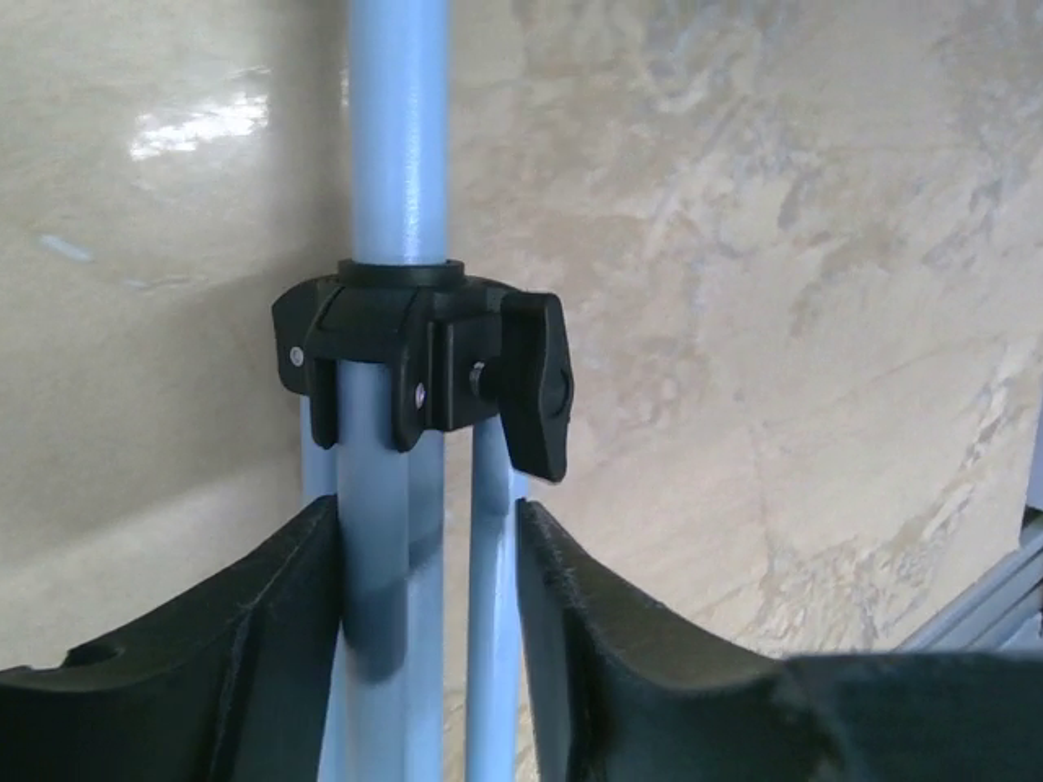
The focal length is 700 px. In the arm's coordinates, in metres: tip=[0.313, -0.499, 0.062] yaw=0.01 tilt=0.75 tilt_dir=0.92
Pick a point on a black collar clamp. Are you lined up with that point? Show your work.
Black collar clamp: at (426, 364)
Spot straight below the gripper: (429, 511)
Gap right in the picture ≈ -0.008 m
Gap up in the picture ≈ 0.036 m
Picture right, in the arm's axes = (cos(yaw), sin(yaw)) = (cos(0.01), sin(0.01)) = (1.000, 0.010)
Picture up, in the arm's axes = (-sin(yaw), cos(yaw)) = (-0.010, 1.000)
Move = gap right × picture right + gap up × picture up = -0.008 × (1.000, 0.010) + 0.036 × (-0.010, 1.000) = (-0.008, 0.036) m
Target = tip + move = (0.313, -0.499) + (-0.008, 0.036) = (0.305, -0.463) m
Distance to move = √((-0.008)² + 0.036²) = 0.037 m
Lined up (within 0.02 m)? 0.037 ≥ 0.02, so no
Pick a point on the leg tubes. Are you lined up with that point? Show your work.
Leg tubes: at (390, 489)
Spot straight below the gripper: (429, 511)
Gap right in the picture ≈ -0.014 m
Gap up in the picture ≈ 0.012 m
Picture right, in the arm's axes = (cos(yaw), sin(yaw)) = (cos(0.01), sin(0.01)) = (1.000, 0.010)
Picture up, in the arm's axes = (-sin(yaw), cos(yaw)) = (-0.010, 1.000)
Move = gap right × picture right + gap up × picture up = -0.014 × (1.000, 0.010) + 0.012 × (-0.010, 1.000) = (-0.014, 0.012) m
Target = tip + move = (0.313, -0.499) + (-0.014, 0.012) = (0.299, -0.487) m
Distance to move = √((-0.014)² + 0.012²) = 0.018 m
Lined up (within 0.02 m)? 0.018 < 0.02, so yes
